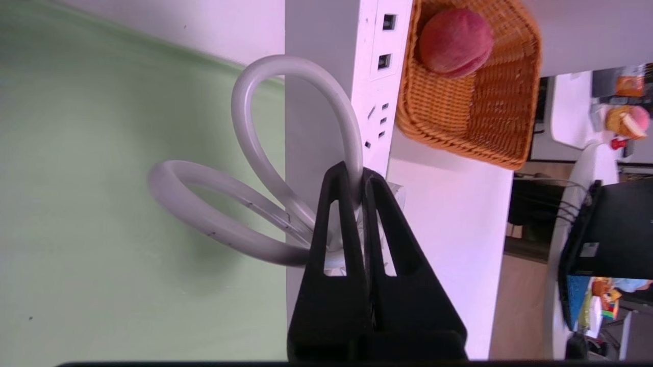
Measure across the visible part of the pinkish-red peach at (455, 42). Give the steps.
True size ≈ 7.8 cm
Edges: (424, 27), (487, 59)
Apparent size = √((487 - 424)² + (59 - 27)²) = 71 px
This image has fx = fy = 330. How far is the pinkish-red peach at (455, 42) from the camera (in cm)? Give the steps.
Distance = focal length · true size / apparent size = 330 · 7.8 / 71 = 36.3 cm
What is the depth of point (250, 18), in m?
0.27
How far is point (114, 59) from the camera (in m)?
0.21
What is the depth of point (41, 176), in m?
0.19
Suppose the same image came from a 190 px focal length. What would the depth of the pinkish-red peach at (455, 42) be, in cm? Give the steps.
Distance = focal length · true size / apparent size = 190 · 7.8 / 71 = 20.9 cm
